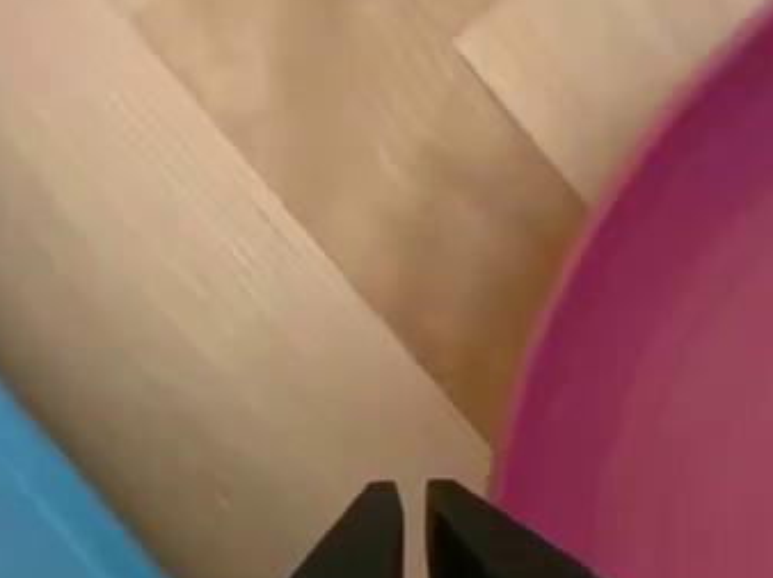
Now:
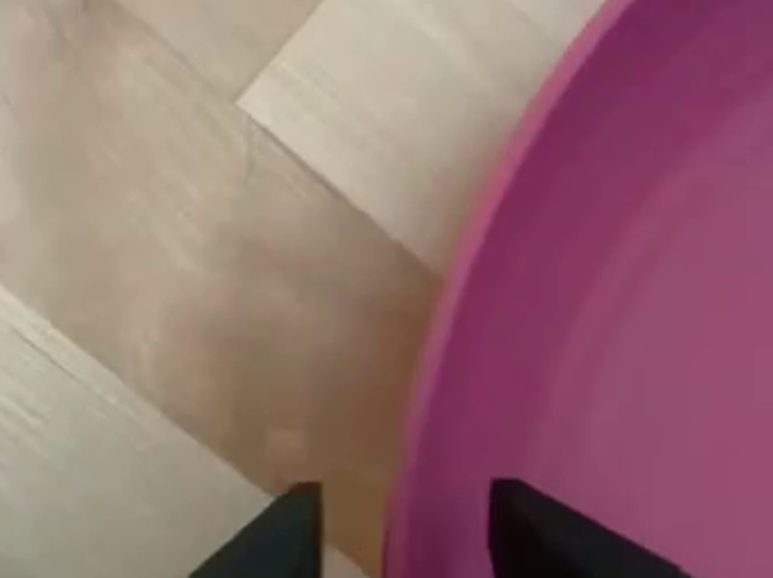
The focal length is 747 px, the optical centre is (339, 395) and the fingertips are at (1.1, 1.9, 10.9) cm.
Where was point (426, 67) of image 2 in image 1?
[615, 31]
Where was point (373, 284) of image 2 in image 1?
[534, 208]
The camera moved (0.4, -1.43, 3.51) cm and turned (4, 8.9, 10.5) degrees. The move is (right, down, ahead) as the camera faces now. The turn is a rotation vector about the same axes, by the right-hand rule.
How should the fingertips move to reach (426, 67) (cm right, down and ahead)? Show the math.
Same point in image 1: (615, 31)
Lens distortion: small
Corrected for the turn = (615, 31) rotated by (-4, -8.9, -10.5) degrees = (423, 74)
Shift in y = 74 - 67 = 7 px, too small to triangulate
Depth ~ 13.7 cm
Right of the camera = (x - centre x) * depth / focal length = (426 - 339) * 13.7 / 747 = 1.6 cm
Down from the camera = (y - centre y) * depth / focal length = (67 - 395) * 13.7 / 747 = -6.0 cm
Offset = (right, down, depth) - fingertips = (1.6, -6.0, 13.7) - (1.1, 1.9, 10.9) = (0.5, -7.9, 2.8) cm
Between the fingers? no
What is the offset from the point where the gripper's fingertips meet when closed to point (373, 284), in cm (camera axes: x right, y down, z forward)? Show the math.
Same point in image 1: (534, 208)
Lens distortion: small
Corrected for the turn = (534, 208) rotated by (-4, -8.9, -10.5) degrees = (382, 246)
Shift in y = 246 - 284 = -38 px
Pixels from centre = 246 - 395 = -149 px
Depth = (focal length * move down - pixels from centre * move ahead) / shift = (747 * (-1.43) - (-149) * 3.51) / (-38) = (-1068.21 - (-522.99)) / (-38) = -545.22 / (-38) = 14.3 cm
Right of the camera = (x - centre x) * depth / focal length = (373 - 339) * 14.3 / 747 = 0.7 cm
Down from the camera = (y - centre y) * depth / focal length = (284 - 395) * 14.3 / 747 = -2.1 cm
Offset = (right, down, depth) - fingertips = (0.7, -2.1, 14.3) - (1.1, 1.9, 10.9) = (-0.4, -4.0, 3.4) cm
Between the fingers? no
